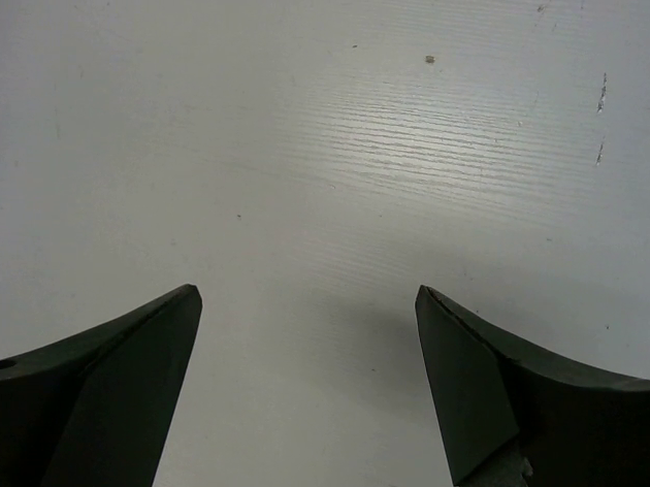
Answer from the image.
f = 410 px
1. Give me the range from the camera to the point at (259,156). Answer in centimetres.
32.5
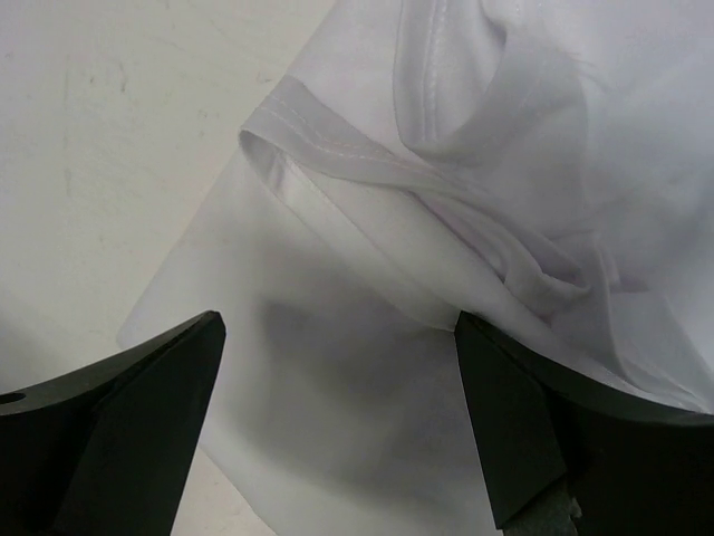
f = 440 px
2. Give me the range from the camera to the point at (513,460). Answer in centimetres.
9.8
